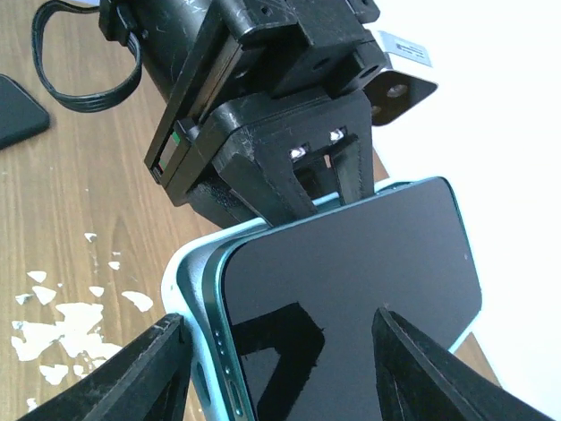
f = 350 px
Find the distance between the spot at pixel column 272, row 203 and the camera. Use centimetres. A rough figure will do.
11 centimeters
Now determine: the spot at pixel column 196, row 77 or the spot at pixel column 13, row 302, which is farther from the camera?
the spot at pixel column 13, row 302
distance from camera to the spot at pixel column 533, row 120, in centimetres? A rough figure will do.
44 centimeters
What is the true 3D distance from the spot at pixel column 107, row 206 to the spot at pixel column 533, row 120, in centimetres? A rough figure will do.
52 centimeters
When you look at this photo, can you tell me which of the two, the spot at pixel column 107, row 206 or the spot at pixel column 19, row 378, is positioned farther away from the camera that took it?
the spot at pixel column 107, row 206
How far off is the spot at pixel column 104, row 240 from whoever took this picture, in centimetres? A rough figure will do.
33 centimeters
